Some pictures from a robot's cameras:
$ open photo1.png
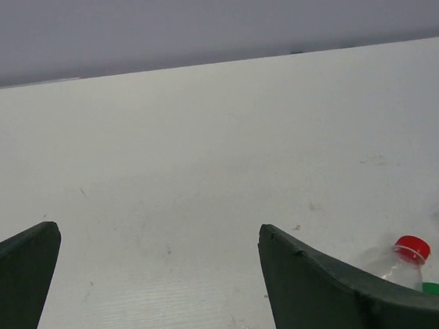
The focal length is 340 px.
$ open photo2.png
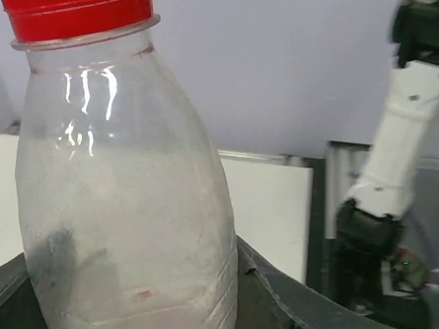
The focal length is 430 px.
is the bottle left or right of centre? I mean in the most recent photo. Left
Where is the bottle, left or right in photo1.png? Right
